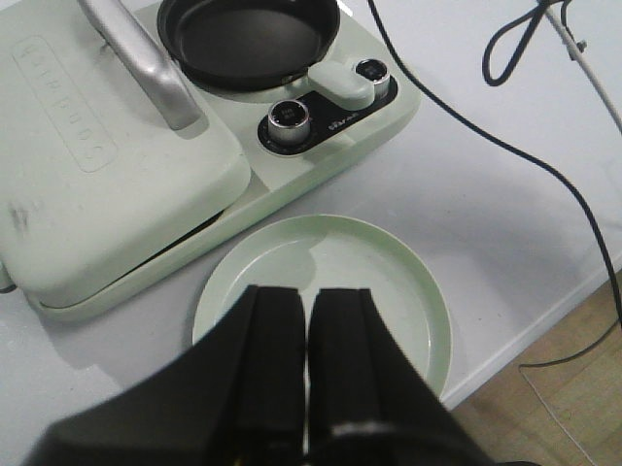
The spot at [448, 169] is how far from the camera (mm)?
~445 mm.
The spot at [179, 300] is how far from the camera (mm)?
~375 mm.
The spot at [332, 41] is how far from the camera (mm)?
~429 mm.
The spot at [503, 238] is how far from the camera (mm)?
~406 mm.
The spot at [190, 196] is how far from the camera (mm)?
~309 mm.
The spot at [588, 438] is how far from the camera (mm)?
~1038 mm.
